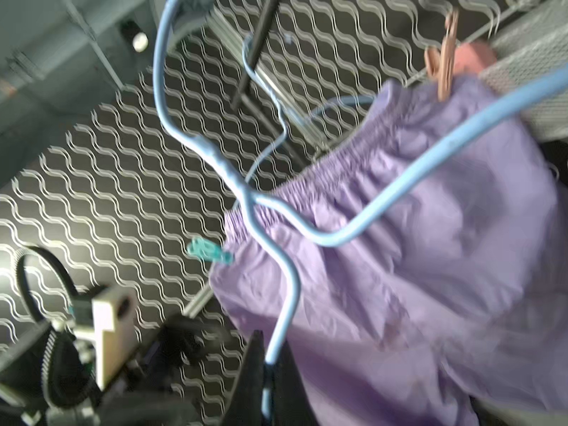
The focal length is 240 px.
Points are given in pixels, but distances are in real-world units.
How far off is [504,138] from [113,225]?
0.795 meters

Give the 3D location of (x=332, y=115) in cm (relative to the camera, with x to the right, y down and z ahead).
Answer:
(14.1, -26.9, 70.7)

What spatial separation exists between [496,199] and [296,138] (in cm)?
62.2

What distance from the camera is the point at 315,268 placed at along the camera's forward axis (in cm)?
26.9

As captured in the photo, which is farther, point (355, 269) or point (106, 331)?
point (355, 269)

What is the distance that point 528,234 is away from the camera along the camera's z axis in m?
0.264

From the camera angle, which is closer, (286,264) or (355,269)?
(286,264)

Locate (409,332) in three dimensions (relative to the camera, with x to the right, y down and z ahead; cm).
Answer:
(15.4, 13.7, 30.4)

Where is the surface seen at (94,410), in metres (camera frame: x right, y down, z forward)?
(-0.177, 0.172, 0.216)

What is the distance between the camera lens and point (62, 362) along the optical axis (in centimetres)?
22.9

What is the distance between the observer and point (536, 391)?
0.343 metres

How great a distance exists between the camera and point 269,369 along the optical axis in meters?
0.075

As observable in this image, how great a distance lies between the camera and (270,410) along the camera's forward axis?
0.062 m

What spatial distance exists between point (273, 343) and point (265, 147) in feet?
2.434

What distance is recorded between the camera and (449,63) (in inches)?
10.16

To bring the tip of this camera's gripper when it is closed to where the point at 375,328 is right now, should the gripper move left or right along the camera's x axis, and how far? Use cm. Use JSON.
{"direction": "right", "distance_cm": 11.3}

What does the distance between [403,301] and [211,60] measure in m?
0.792

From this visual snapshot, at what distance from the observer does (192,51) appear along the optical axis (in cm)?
71.1

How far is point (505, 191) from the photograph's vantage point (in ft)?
0.898

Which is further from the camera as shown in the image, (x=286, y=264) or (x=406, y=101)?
(x=406, y=101)

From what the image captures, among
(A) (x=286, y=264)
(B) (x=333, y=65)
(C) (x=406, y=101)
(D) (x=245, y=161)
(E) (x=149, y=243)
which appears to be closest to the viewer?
(A) (x=286, y=264)

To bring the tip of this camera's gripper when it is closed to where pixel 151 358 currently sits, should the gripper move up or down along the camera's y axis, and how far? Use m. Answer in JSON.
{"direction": "down", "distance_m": 0.090}

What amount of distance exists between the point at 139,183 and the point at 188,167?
0.451 feet

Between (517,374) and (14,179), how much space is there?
3.416 feet

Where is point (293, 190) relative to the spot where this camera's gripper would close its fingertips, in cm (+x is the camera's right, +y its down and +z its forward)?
(1.5, -7.2, 17.1)

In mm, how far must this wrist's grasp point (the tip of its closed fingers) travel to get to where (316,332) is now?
227

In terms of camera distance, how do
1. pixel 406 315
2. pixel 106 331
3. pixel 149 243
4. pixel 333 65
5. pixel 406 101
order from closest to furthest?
pixel 106 331, pixel 406 101, pixel 406 315, pixel 333 65, pixel 149 243
